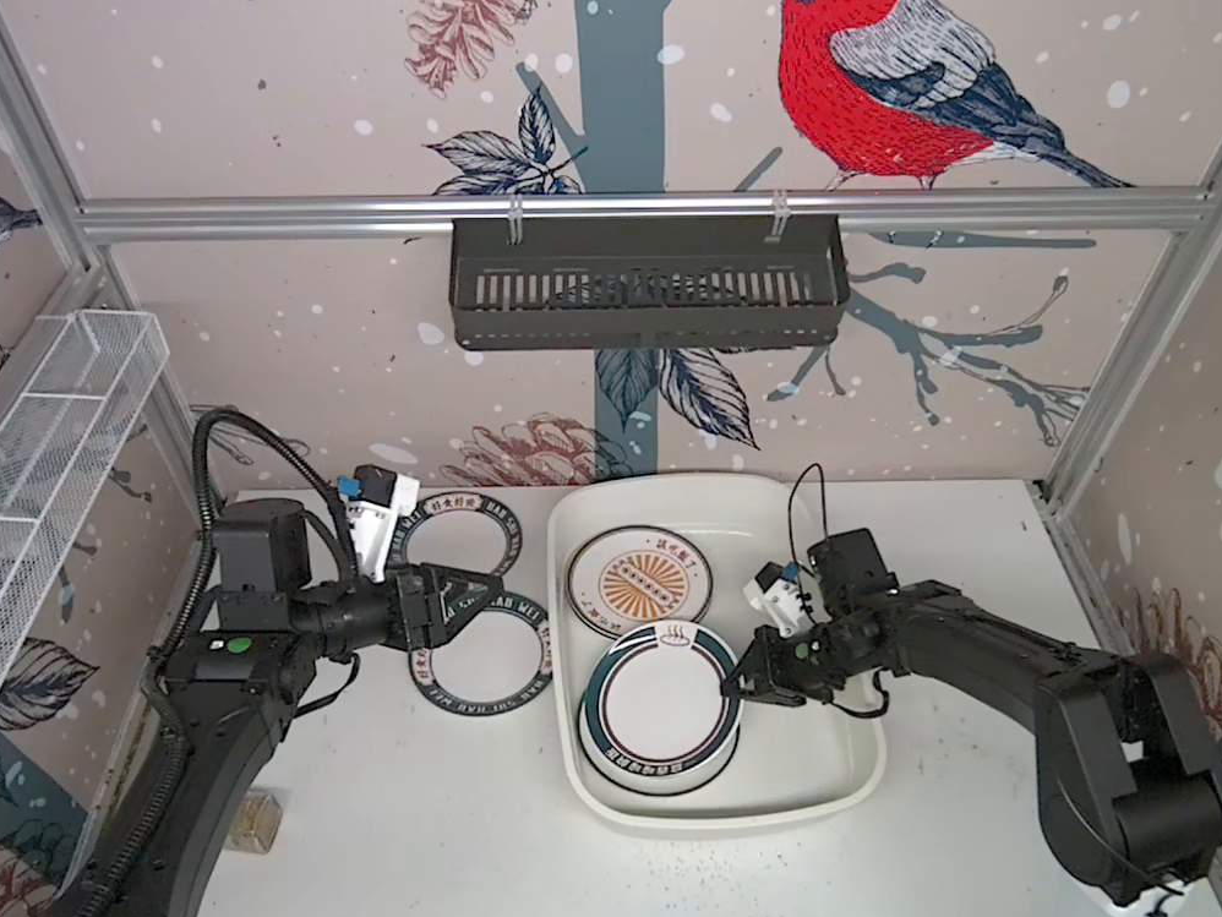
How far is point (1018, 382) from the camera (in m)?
1.148
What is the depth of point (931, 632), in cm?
68.7
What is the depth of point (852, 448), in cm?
123.2
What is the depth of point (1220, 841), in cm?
53.2
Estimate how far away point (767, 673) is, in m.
0.856
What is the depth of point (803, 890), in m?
0.886
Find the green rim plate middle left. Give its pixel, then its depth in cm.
(496, 665), 108.9 cm
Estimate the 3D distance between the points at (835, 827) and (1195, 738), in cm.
43.3
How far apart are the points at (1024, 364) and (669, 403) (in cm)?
44.5
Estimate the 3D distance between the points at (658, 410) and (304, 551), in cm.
63.9
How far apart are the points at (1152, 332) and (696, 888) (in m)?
0.829
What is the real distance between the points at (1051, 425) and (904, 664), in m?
0.661
